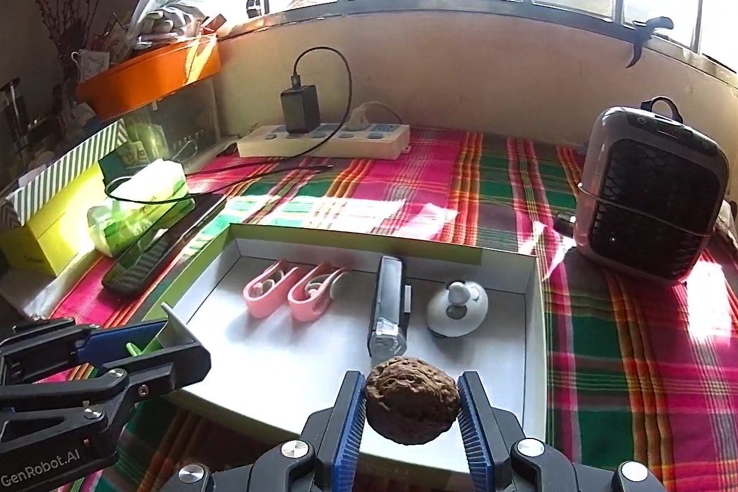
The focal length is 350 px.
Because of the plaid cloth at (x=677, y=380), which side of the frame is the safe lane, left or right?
left
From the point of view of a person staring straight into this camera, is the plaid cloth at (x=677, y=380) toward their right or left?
left
